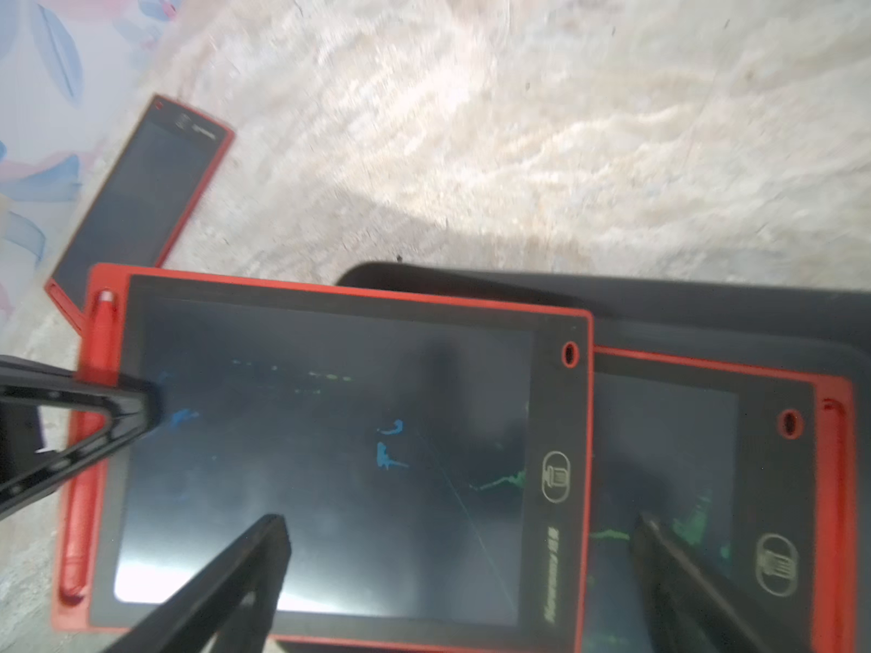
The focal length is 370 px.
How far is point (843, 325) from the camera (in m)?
0.157
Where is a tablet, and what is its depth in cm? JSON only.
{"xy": [390, 418], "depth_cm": 16.1}
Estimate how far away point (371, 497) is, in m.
0.157
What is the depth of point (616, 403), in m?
0.179
